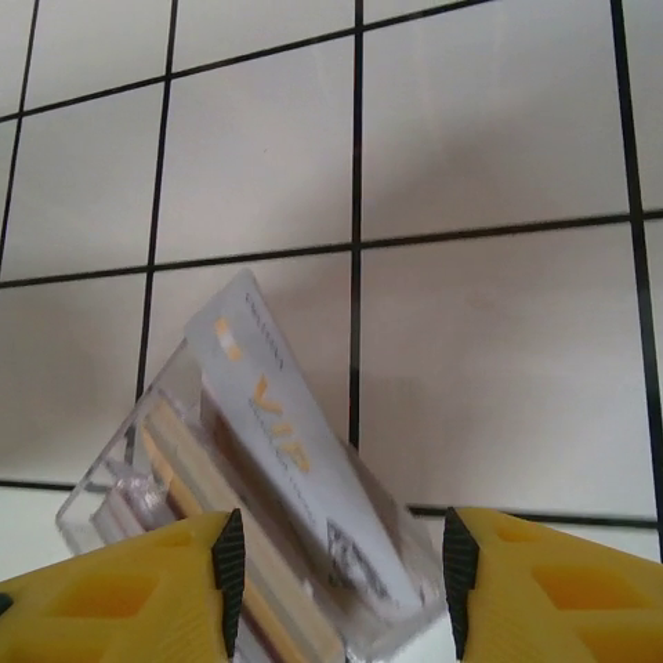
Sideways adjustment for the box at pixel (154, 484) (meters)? 0.055 to the left
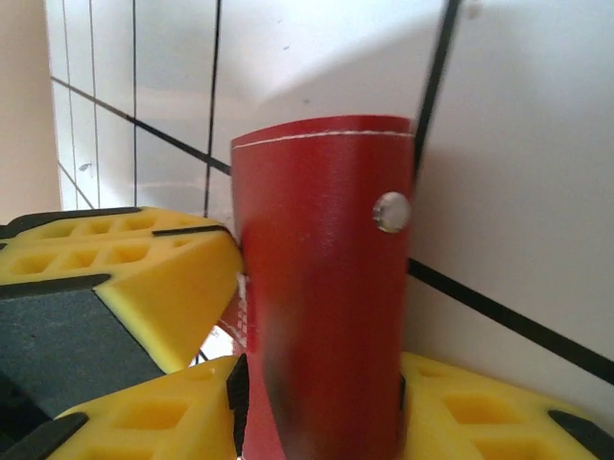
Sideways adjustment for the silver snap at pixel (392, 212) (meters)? 0.013 to the right
